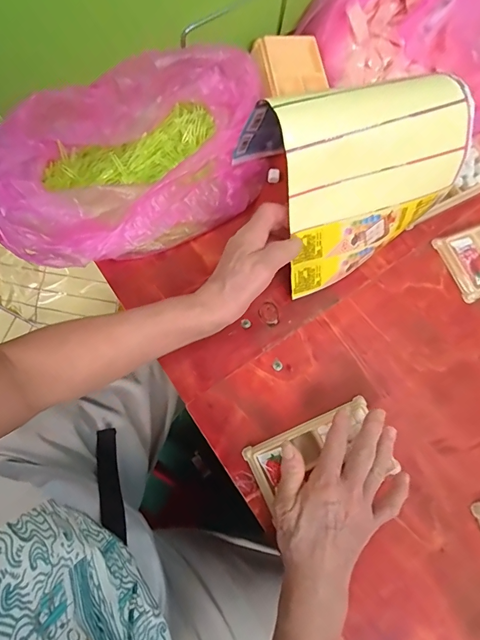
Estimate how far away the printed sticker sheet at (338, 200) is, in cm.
39.3
